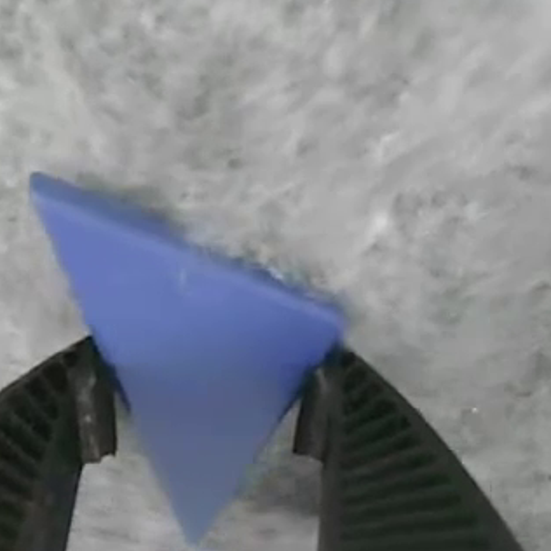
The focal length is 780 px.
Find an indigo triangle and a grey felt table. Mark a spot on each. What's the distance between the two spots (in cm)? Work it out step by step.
Indigo triangle: pixel (187, 319), depth ≈ 11.0 cm
Grey felt table: pixel (448, 16), depth ≈ 9.6 cm
Offset in the image plane ≈ 5.0 cm
Depth offset = 11.0 - 9.6 = 1.4 cm
Distance = √(offset in the image plane² + depth offset²) = √(5.0² + 1.4²) = 5.2 cm
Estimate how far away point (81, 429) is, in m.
0.112
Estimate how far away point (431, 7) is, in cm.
9.6
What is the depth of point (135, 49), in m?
0.099
